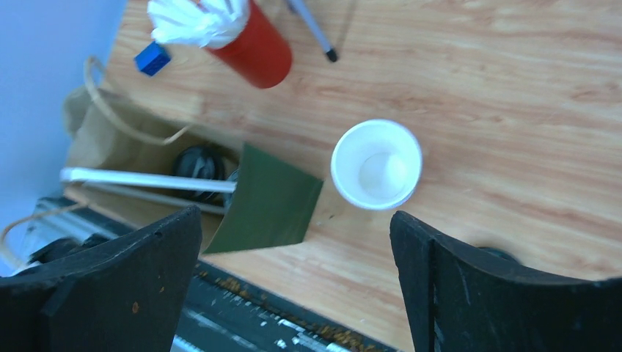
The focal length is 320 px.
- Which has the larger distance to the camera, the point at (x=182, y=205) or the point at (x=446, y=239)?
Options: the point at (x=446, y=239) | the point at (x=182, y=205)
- the point at (x=182, y=205)
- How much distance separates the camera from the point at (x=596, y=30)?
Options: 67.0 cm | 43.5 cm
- 43.5 cm
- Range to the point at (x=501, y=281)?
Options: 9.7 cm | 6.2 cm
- 6.2 cm
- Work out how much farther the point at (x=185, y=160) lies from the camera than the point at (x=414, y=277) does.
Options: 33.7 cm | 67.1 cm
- 33.7 cm
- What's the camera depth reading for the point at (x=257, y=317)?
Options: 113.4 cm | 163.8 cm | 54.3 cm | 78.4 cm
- 54.3 cm
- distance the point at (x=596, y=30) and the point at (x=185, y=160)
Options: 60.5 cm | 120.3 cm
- 60.5 cm
